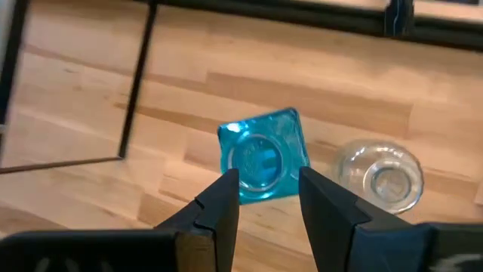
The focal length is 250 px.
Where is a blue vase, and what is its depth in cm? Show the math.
Pixel: (262, 143)
Opposite edges: (254, 117), (272, 198)
Span in the image = √((272 - 254)² + (198 - 117)²) = 83 px
Real span ≈ 5.8 cm
Distance from the camera = focal length · real span / span in the image = 250 · 5.8 / 83 = 17.5 cm
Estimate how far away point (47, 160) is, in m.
0.346
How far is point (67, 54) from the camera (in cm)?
34.0
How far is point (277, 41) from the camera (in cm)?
27.9
